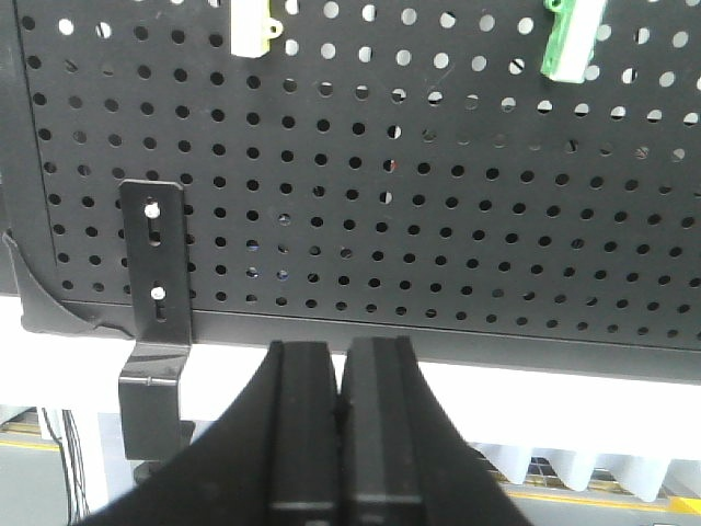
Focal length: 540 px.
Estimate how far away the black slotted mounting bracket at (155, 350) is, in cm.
28.2
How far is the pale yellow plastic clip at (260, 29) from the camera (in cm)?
22.8
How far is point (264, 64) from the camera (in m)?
0.230
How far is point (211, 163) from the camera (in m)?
0.250
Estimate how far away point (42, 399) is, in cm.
28.0
